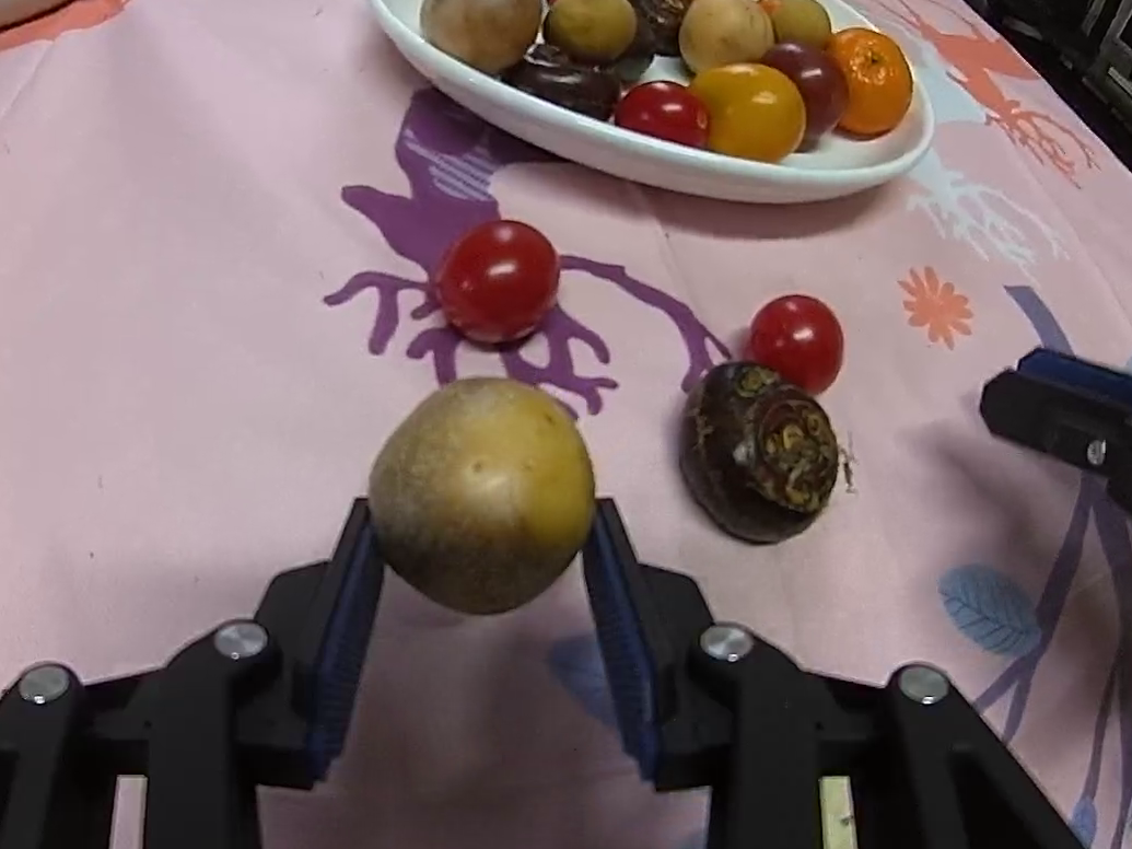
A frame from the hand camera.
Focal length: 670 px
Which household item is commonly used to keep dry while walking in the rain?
An umbrella

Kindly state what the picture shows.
The picture shows a robotic gripper grasping a round, yellowish-brown piece of produce over a patterned pink cloth, with other produce nearby.

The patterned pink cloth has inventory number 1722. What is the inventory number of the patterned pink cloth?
1722

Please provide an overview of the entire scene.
A black gripper with blue pads holds a round, yellowish-brown item above a pink cloth printed with plant-like designs. Two shiny red round items and a dark brown one rest on the cloth nearby. Behind them is a white dish filled with assorted produce in several colours, and part of another black gripper appears at the right.

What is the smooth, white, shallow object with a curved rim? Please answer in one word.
Dish

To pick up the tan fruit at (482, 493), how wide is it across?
39 mm

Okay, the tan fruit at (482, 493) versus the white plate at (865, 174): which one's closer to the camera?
The tan fruit

